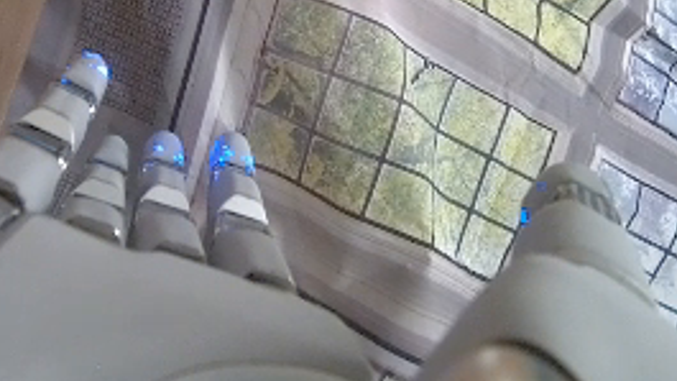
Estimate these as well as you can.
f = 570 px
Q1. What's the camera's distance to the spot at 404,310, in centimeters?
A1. about 56.0 centimeters

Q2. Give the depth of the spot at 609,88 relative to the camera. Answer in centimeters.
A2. about 68.0 centimeters

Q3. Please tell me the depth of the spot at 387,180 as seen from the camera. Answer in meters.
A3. about 0.543 meters

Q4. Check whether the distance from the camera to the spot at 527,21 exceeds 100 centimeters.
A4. no

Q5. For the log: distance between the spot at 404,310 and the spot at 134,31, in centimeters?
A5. about 35.1 centimeters

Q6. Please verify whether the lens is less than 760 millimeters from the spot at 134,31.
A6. yes

